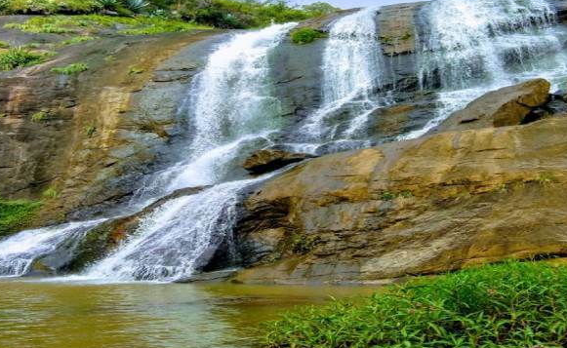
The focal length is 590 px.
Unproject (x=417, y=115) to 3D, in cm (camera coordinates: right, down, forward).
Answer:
(375, -165, 1669)

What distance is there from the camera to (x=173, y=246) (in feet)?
37.4

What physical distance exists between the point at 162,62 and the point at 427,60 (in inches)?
379

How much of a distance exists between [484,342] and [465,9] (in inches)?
793

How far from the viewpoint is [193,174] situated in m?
16.7

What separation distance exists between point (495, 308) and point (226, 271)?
676 centimetres

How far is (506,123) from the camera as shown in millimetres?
12706

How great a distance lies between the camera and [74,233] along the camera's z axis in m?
12.9

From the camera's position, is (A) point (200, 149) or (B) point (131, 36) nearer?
(A) point (200, 149)

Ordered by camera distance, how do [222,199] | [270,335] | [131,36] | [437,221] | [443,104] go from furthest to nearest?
[131,36] > [443,104] > [222,199] > [437,221] > [270,335]

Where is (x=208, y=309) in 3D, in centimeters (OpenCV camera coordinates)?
(-83, 149, 654)

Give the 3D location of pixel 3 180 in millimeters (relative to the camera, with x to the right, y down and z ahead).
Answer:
(-8890, 216, 18722)

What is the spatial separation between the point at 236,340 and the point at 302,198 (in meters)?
6.50

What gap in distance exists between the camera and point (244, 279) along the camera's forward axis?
983cm

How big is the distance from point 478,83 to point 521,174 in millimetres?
9359

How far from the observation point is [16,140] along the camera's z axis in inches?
767

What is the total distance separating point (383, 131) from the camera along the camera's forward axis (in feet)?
54.1

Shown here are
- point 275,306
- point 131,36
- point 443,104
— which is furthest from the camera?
point 131,36

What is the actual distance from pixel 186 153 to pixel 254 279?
9.07 m

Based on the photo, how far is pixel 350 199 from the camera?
10701 millimetres

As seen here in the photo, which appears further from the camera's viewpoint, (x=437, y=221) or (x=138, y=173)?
(x=138, y=173)

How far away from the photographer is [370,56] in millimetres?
20624

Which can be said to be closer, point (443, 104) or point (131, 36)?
point (443, 104)
